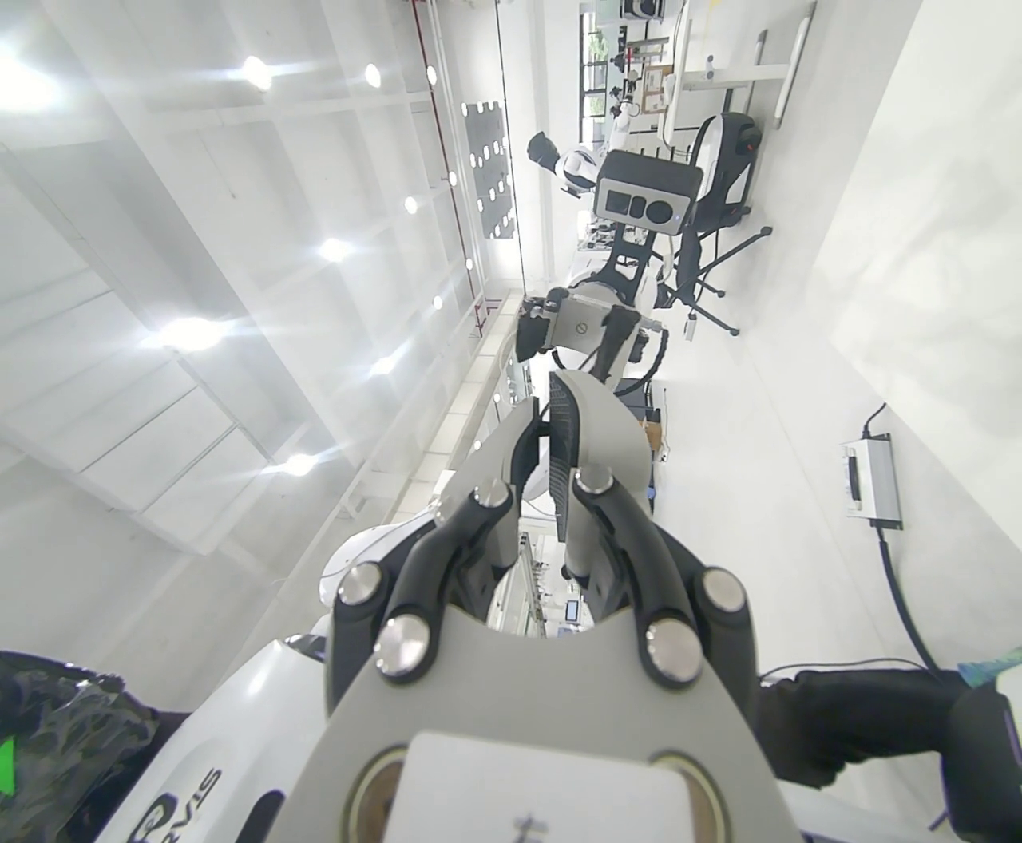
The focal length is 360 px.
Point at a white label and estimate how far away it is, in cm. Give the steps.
Pixel: (542, 790)
Opposite edges: (398, 787), (688, 787)
Size in the image = 688 - 398 = 290 px
True size ≈ 3.6 cm
Distance = focal length * true size / size in the image = 360 * 3.6 / 290 = 4.5 cm
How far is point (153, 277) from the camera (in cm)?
278.5
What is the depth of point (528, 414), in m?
0.115
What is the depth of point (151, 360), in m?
2.796
